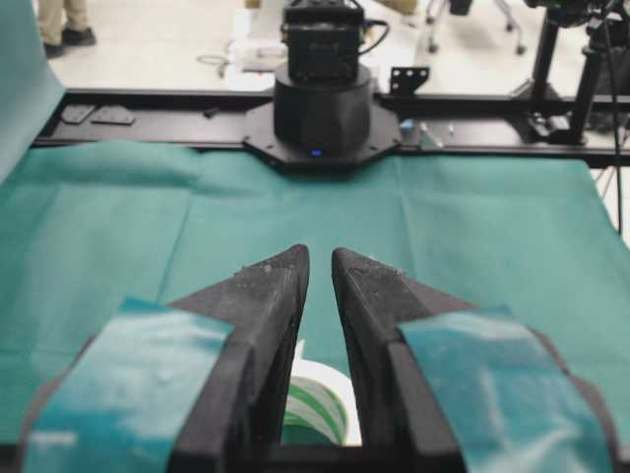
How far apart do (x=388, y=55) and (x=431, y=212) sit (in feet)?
7.896

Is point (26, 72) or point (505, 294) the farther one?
point (26, 72)

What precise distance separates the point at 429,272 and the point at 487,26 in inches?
132.41

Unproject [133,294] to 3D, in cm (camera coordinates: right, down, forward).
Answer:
(-16.6, 6.0, 61.1)

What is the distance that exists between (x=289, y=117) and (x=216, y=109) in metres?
0.204

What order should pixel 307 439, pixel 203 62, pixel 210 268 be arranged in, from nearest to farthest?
pixel 307 439 < pixel 210 268 < pixel 203 62

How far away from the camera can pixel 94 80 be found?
2.919m

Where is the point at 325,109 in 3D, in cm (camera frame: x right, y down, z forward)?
(2.7, -15.4, 78.9)

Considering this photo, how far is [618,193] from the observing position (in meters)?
0.769

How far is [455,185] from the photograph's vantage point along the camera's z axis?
2.589 ft

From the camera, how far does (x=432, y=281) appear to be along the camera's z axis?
63.2 cm

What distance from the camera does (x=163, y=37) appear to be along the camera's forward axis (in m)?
3.450

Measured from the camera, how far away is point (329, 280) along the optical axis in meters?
0.631

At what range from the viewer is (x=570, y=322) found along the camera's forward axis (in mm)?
582

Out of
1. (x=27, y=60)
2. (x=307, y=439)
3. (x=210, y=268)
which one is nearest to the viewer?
(x=307, y=439)

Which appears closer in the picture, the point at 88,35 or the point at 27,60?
the point at 27,60

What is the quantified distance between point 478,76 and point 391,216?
2.465 meters

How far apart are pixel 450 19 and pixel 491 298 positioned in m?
3.487

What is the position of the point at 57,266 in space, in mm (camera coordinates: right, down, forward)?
(-255, 36, 647)

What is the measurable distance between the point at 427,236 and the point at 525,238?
109 millimetres

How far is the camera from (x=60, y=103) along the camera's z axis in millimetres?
985

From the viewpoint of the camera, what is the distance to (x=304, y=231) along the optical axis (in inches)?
27.76
